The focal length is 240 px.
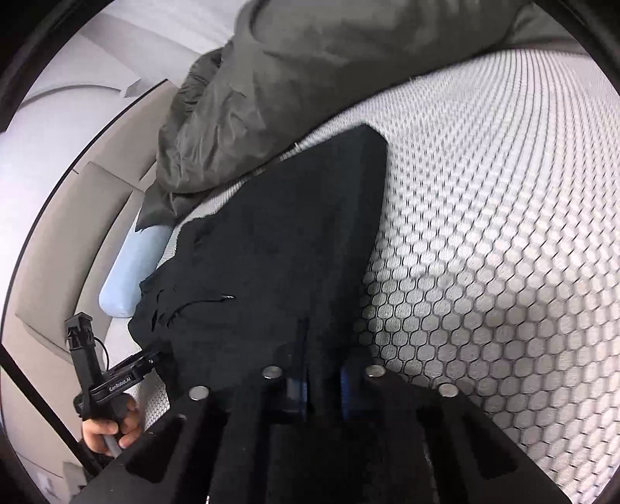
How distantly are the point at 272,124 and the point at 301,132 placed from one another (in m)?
0.05

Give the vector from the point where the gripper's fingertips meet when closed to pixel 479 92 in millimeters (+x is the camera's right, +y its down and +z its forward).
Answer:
(159, -210, 20)

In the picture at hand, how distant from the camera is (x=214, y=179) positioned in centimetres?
45.4

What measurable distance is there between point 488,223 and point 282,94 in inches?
12.39

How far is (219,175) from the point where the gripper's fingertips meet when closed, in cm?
43.8

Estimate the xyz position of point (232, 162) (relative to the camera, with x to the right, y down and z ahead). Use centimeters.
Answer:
(-16.7, -19.8, 40.3)

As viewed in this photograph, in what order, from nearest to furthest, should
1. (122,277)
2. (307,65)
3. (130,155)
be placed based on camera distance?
(307,65) < (122,277) < (130,155)

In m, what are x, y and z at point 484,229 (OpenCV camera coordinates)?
(0.092, -0.021, 0.110)

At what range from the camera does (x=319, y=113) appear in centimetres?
29.8

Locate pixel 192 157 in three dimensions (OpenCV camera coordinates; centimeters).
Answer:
(-29.9, -25.2, 45.7)

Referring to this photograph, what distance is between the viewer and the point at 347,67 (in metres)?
0.22

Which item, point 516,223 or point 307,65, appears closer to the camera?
point 516,223

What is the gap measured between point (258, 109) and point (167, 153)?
1.333ft

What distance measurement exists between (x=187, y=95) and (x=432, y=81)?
0.69 m

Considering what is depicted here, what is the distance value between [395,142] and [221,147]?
0.35 meters

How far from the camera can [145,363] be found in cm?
21.8

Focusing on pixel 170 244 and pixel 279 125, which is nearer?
pixel 279 125

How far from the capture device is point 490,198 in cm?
11.1

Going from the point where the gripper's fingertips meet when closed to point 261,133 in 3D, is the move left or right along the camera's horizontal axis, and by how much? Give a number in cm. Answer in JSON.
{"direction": "left", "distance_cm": 9.7}

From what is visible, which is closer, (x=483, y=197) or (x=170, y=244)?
(x=483, y=197)

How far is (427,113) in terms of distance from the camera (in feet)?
0.61

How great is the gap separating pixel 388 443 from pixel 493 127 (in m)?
0.21

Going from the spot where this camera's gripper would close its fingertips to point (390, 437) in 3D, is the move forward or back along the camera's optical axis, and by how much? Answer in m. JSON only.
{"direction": "back", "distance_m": 0.082}

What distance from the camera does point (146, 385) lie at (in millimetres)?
284

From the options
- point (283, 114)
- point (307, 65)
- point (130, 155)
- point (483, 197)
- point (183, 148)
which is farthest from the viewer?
point (130, 155)

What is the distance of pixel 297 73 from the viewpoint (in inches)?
9.53

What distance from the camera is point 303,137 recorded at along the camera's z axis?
13.42 inches
